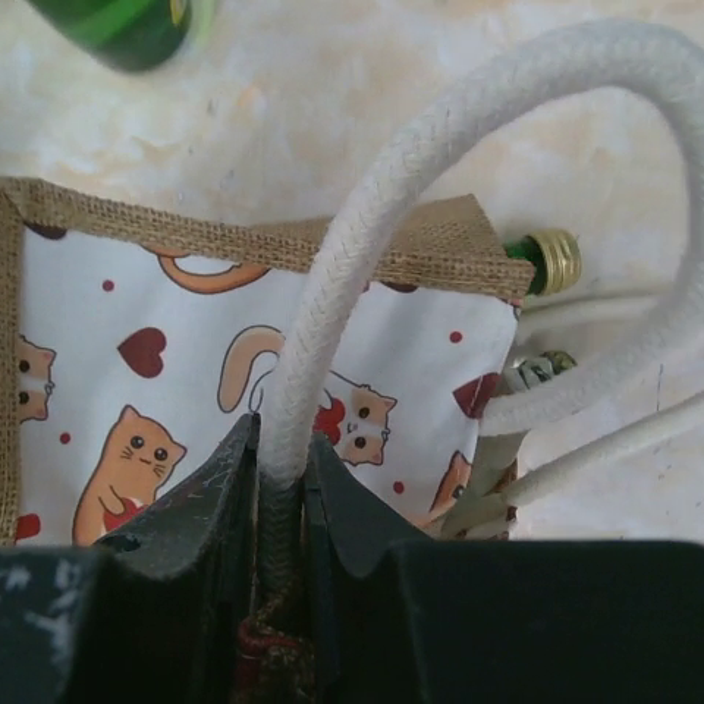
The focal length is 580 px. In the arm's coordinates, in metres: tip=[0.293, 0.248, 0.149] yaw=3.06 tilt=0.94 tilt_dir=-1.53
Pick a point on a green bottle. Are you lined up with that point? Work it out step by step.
Green bottle: at (552, 250)
Spot straight below the gripper: (330, 412)
Offset right in the picture ≈ 0.093 m
Offset up in the picture ≈ 0.068 m
Picture right, in the arm's axes = (cos(yaw), sin(yaw)) = (cos(3.06), sin(3.06)) = (-0.997, 0.082)
Picture up, in the arm's axes = (-sin(yaw), cos(yaw)) = (-0.082, -0.997)
Move = offset right * picture right + offset up * picture up = 0.093 * (-0.997, 0.082) + 0.068 * (-0.082, -0.997) = (-0.098, -0.060) m
Goal = tip + move = (0.293, 0.248) + (-0.098, -0.060) = (0.195, 0.188) m
Distance to move = sqrt((-0.098)^2 + (-0.060)^2) = 0.115 m
Lined up (within 0.02 m)? 0.115 >= 0.02, so no
